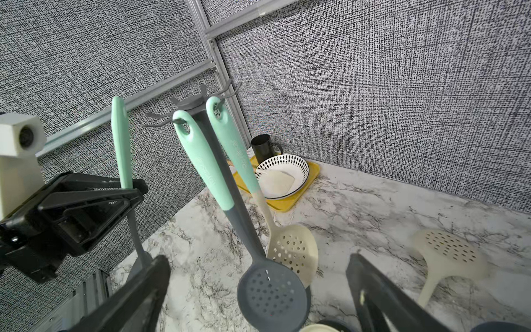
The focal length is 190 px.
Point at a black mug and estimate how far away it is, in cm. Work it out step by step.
Location: (260, 143)
Endpoints: (261, 134), (270, 157)
Apparent size = √((270 - 261)² + (157 - 134)²) = 25 px
Actual size ≈ 10.1 cm
Depth = focal length · actual size / apparent size = 190 · 10.1 / 25 = 76.8 cm
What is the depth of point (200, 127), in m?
0.166
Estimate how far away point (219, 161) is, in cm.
18.0
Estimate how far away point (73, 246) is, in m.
0.191
